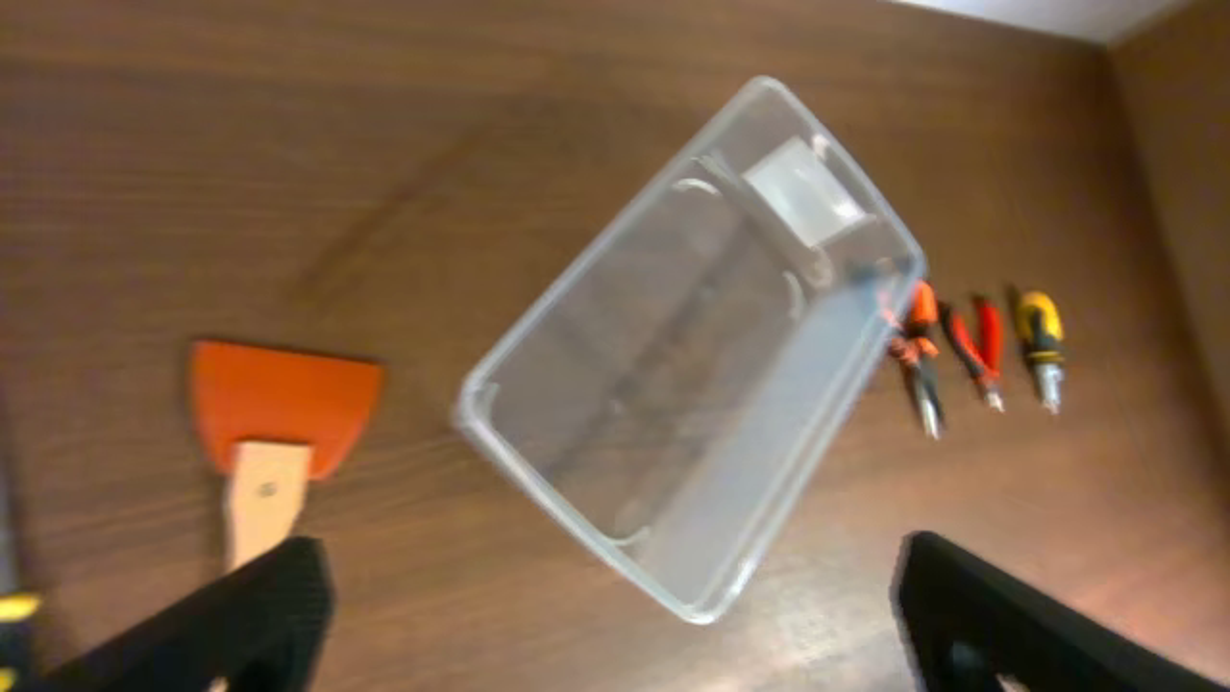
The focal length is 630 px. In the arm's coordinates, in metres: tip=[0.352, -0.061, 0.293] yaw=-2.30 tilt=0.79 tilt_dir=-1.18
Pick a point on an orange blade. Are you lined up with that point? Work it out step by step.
Orange blade: at (271, 395)
Going straight down, the gripper lands at: (405, 515)
Error right in the picture ≈ -0.078 m
Error up in the picture ≈ 0.065 m
Picture right, in the arm's axes = (cos(yaw), sin(yaw)) = (cos(-2.30), sin(-2.30)) = (-0.666, -0.746)
Picture up, in the arm's axes = (-sin(yaw), cos(yaw)) = (0.746, -0.666)
Move = error right × picture right + error up × picture up = -0.078 × (-0.666, -0.746) + 0.065 × (0.746, -0.666) = (0.100, 0.015) m
Goal = tip + move = (0.352, -0.061) + (0.100, 0.015) = (0.452, -0.046) m
Length of the move = √(0.100² + 0.015²) = 0.101 m
Lined up (within 0.02 m)? 0.101 ≥ 0.02, so no
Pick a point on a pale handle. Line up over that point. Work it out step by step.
Pale handle: at (266, 489)
Going straight down, the gripper lands at: (405, 515)
Error right in the picture ≈ -0.074 m
Error up in the picture ≈ 0.013 m
Picture right, in the arm's axes = (cos(yaw), sin(yaw)) = (cos(-2.30), sin(-2.30)) = (-0.666, -0.746)
Picture up, in the arm's axes = (-sin(yaw), cos(yaw)) = (0.746, -0.666)
Move = error right × picture right + error up × picture up = -0.074 × (-0.666, -0.746) + 0.013 × (0.746, -0.666) = (0.059, 0.047) m
Goal = tip + move = (0.352, -0.061) + (0.059, 0.047) = (0.411, -0.014) m
Length of the move = √(0.059² + 0.047²) = 0.075 m
Lined up already (within 0.02 m)? 0.075 ≥ 0.02, so no
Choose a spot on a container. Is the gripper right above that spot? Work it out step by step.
Container: at (660, 395)
Going straight down, the gripper lands at: (405, 515)
Error right in the picture ≈ 0.171 m
Error up in the picture ≈ 0.085 m
Picture right, in the arm's axes = (cos(yaw), sin(yaw)) = (cos(-2.30), sin(-2.30)) = (-0.666, -0.746)
Picture up, in the arm's axes = (-sin(yaw), cos(yaw)) = (0.746, -0.666)
Move = error right × picture right + error up × picture up = 0.171 × (-0.666, -0.746) + 0.085 × (0.746, -0.666) = (-0.050, -0.184) m
Goal = tip + move = (0.352, -0.061) + (-0.050, -0.184) = (0.302, -0.245) m
Length of the move = √((-0.050)² + (-0.184)²) = 0.191 m
Lined up (within 0.02 m)? 0.191 ≥ 0.02, so no
